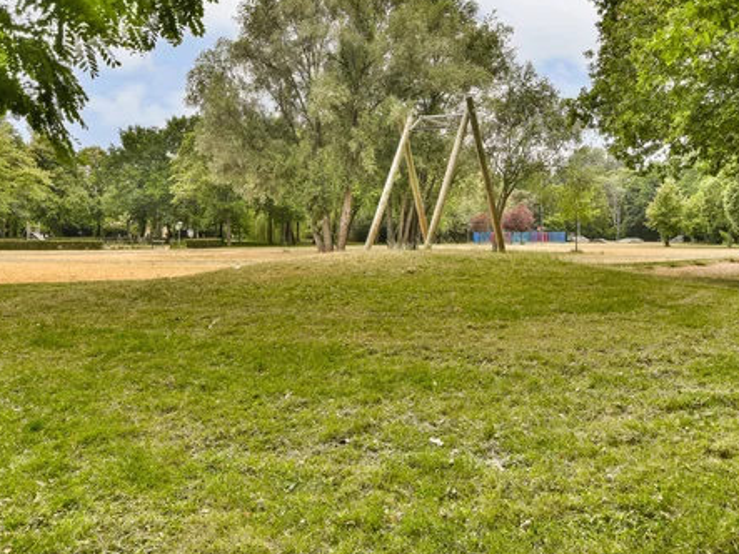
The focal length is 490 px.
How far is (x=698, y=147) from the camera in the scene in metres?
10.9

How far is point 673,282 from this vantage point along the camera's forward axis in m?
10.5

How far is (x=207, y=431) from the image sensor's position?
3.77m

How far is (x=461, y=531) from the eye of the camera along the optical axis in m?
2.46

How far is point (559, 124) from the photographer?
2192 centimetres

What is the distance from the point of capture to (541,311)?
7449mm

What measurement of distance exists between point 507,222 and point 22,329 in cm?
6076

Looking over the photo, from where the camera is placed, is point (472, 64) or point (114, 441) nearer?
point (114, 441)

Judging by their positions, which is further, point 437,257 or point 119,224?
point 119,224

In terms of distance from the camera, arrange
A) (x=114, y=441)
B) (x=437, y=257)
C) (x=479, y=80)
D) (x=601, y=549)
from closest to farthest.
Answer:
(x=601, y=549), (x=114, y=441), (x=437, y=257), (x=479, y=80)

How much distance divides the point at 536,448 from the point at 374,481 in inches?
47.0

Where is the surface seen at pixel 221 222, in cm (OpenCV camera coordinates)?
(-1350, -504, 4533)

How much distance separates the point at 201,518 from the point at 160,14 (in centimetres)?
278

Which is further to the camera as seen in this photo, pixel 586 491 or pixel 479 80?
pixel 479 80

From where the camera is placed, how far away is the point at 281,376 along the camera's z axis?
16.0 ft

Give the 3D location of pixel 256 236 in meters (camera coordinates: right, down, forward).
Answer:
(-12.50, -4.63, 54.87)

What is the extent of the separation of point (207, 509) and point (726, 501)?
9.13 feet

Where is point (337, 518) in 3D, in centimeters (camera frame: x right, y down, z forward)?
(-16, 126, 262)

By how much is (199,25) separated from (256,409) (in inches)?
113

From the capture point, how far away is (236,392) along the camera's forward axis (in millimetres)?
4483

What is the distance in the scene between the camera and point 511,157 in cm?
2293

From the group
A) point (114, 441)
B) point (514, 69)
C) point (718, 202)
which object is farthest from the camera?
point (718, 202)

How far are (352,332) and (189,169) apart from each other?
33744 mm
